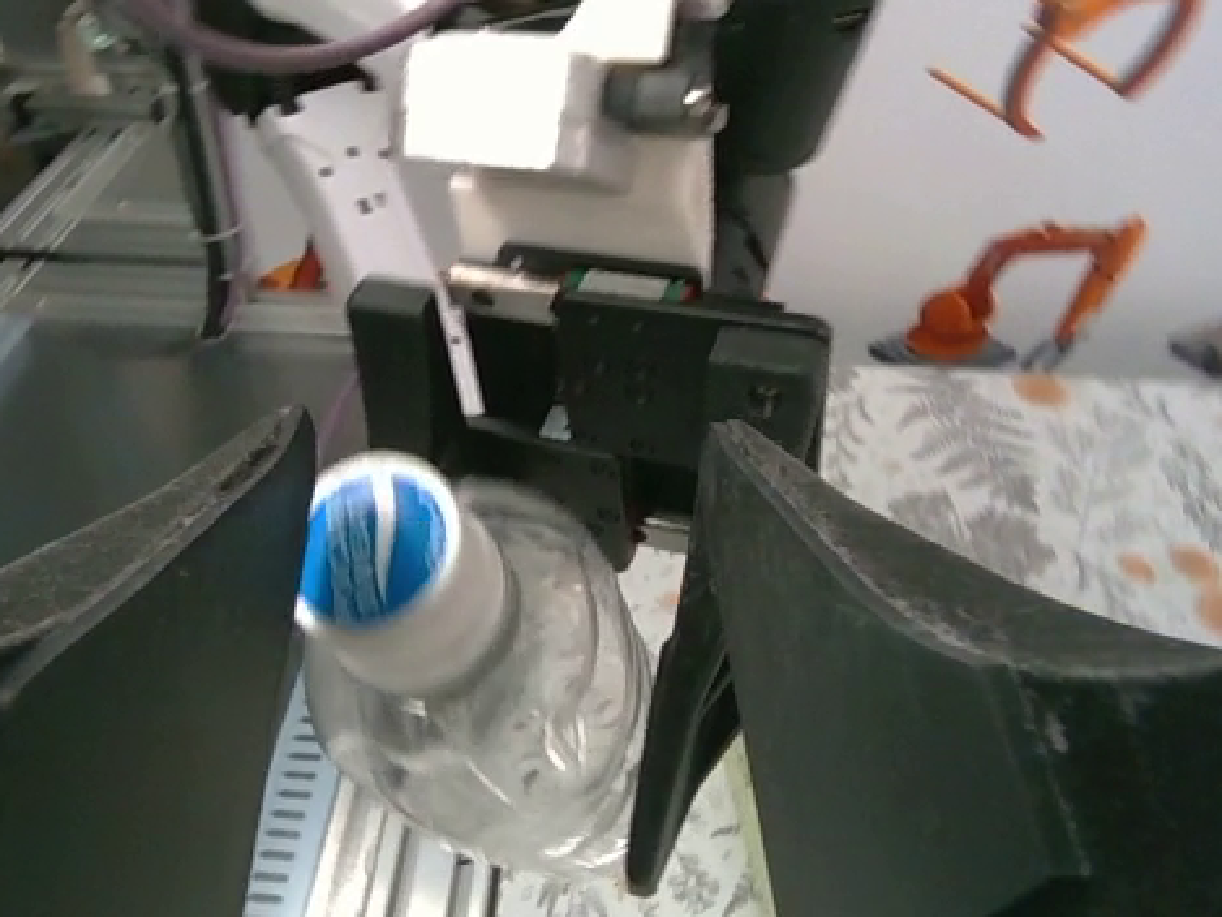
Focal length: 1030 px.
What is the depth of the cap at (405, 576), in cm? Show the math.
Physical size ≈ 3.6 cm
Edges: (388, 691), (423, 462)
Apparent size = √((423 - 388)² + (691 - 462)²) = 232 px
Depth = focal length · physical size / apparent size = 1030 · 3.6 / 232 = 16.0 cm
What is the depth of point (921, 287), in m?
0.858
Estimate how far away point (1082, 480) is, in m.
0.720
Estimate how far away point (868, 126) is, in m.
0.774
